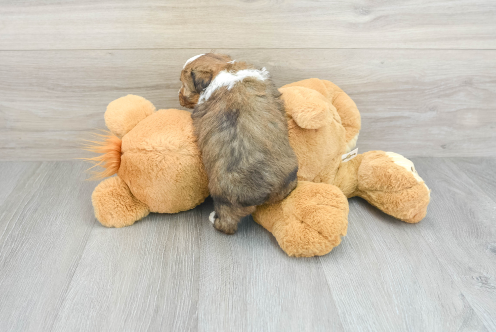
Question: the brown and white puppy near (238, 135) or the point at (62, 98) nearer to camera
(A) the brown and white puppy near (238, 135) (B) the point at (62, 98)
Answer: A

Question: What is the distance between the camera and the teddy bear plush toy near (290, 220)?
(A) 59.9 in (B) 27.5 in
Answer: B

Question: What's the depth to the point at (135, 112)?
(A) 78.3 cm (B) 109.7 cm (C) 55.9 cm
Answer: A

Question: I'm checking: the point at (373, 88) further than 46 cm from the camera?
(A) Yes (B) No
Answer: A

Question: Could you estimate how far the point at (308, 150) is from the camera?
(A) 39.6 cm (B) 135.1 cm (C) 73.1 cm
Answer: C

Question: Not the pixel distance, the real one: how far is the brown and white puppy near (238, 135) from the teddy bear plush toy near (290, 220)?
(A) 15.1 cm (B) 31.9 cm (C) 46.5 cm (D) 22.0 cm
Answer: A

